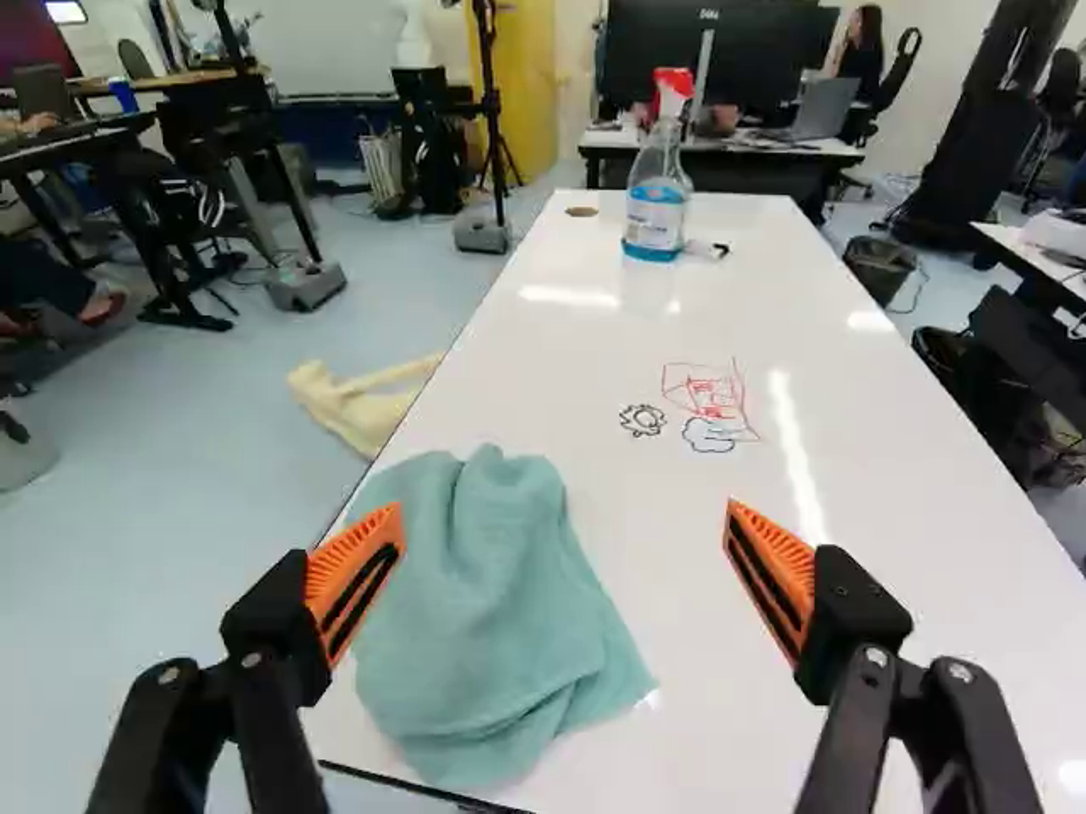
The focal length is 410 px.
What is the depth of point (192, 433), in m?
1.499
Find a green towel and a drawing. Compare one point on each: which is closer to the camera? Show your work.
Green towel: at (496, 648), depth ≈ 24.4 cm
Drawing: at (642, 419), depth ≈ 42.9 cm
Comparison: 24.4 < 42.9
Answer: green towel
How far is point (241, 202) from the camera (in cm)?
224.6
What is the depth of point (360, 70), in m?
3.357
